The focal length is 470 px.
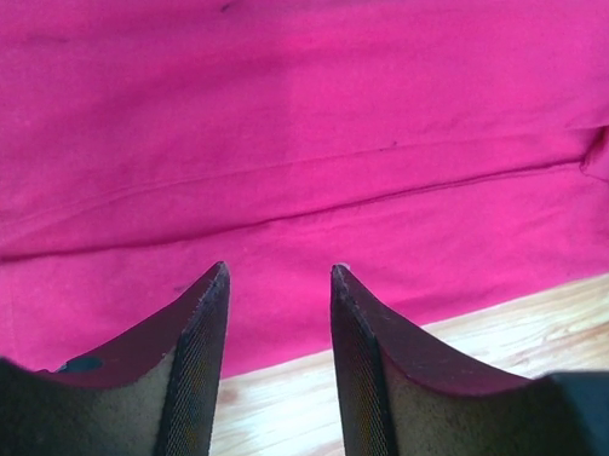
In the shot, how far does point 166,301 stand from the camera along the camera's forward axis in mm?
266

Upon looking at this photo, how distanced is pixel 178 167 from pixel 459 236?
0.20 metres

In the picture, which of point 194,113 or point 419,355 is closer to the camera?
point 419,355

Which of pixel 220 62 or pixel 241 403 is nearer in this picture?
pixel 220 62

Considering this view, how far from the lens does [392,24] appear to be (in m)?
0.27

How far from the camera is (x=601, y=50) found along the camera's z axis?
323mm

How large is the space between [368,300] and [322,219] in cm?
17.4

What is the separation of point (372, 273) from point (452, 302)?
0.246 ft

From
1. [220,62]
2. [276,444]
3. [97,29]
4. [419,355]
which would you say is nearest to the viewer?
[419,355]

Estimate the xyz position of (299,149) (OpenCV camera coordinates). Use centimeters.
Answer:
(-0.3, -4.5, 26.8)

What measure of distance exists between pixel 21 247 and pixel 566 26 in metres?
0.35

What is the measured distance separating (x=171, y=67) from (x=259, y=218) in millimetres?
95

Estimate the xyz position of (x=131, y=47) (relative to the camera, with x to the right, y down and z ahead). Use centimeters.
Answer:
(-8.3, -8.6, 21.8)

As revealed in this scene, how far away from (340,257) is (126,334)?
21.9cm

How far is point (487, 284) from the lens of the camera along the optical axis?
14.02 inches

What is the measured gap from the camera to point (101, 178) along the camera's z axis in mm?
230

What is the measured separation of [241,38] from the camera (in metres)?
0.24

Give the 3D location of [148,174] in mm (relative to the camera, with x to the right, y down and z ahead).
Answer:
(-81, -28, 239)

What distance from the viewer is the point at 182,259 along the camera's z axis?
0.849ft

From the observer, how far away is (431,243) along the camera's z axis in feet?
1.07

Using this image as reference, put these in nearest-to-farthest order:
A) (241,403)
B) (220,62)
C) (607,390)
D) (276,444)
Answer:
(607,390)
(220,62)
(241,403)
(276,444)

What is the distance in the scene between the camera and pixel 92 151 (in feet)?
0.74

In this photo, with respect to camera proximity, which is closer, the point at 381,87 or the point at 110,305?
the point at 110,305
